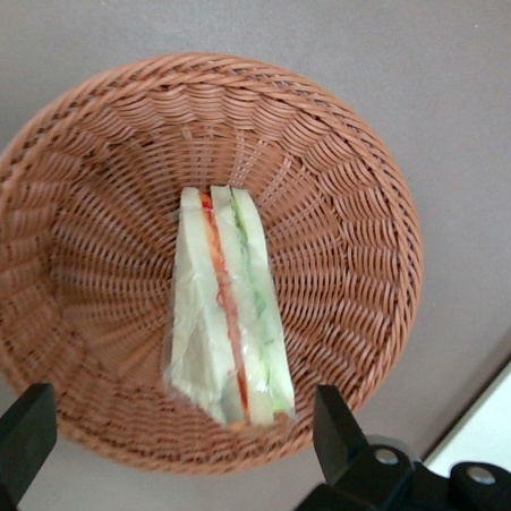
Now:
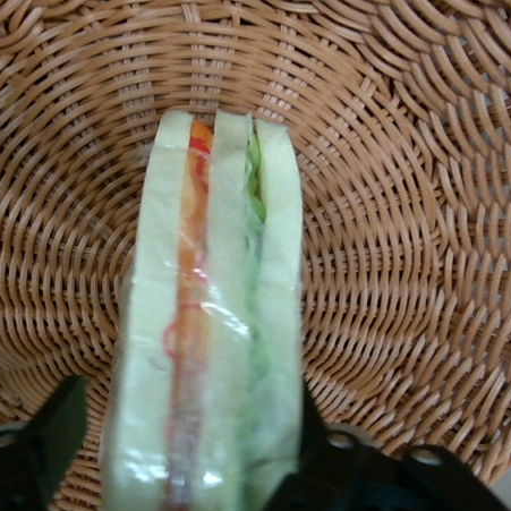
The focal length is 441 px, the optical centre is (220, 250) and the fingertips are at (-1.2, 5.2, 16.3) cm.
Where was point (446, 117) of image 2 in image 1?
[329, 176]
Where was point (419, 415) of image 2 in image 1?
[344, 346]
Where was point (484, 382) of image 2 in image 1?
[373, 320]
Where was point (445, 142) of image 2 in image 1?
[332, 187]
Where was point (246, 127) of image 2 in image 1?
[227, 192]
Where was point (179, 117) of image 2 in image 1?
[191, 190]
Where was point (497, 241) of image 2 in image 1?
[368, 239]
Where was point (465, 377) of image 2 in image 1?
[364, 320]
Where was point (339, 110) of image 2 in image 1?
[272, 176]
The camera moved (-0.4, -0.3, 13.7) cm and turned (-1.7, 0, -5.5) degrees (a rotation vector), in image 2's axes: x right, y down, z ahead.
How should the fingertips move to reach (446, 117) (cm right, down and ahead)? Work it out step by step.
In image 1: (329, 176)
Lens distortion: small
With the camera's turn undone = (329, 176) rotated by (1.7, 0, 5.5) degrees = (337, 173)
Disparity in x = 337 - 446 = -109 px
Pixels from centre = 337 - 220 = 117 px
Depth = (focal length * move right - pixels from centre * move ahead) / disparity = (441 * (-0.4) - 117 * 13.7) / (-109) = (-176.4 - 1602.9) / (-109) = -1779.3 / (-109) = 16.3 cm
Right of the camera = (x - centre x) * depth / focal length = (446 - 220) * 16.3 / 441 = 8.4 cm
Down from the camera = (y - centre y) * depth / focal length = (117 - 250) * 16.3 / 441 = -4.9 cm
From the fingertips = (right, down, depth) - fingertips = (8.4, -4.9, 16.3) - (-1.2, 5.2, 16.3) = (9.6, -10.1, 0.0) cm
Is that point where the fingertips would close? no
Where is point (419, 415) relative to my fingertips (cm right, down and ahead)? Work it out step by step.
In image 1: (344, 346)
Lens distortion: small
With the camera's turn undone = (344, 346) rotated by (1.7, 0, 5.5) degrees = (334, 344)
Disparity in x = 334 - 419 = -85 px
Pixels from centre = 334 - 220 = 114 px
Depth = (focal length * move right - pixels from centre * move ahead) / disparity = (441 * (-0.4) - 114 * 13.7) / (-85) = (-176.4 - 1561.8) / (-85) = -1738.2 / (-85) = 20.4 cm
Right of the camera = (x - centre x) * depth / focal length = (419 - 220) * 20.4 / 441 = 9.2 cm
Down from the camera = (y - centre y) * depth / focal length = (415 - 250) * 20.4 / 441 = 7.6 cm
From the fingertips = (right, down, depth) - fingertips = (9.2, 7.6, 20.4) - (-1.2, 5.2, 16.3) = (10.4, 2.4, 4.1) cm
Is that point where the fingertips would close? no
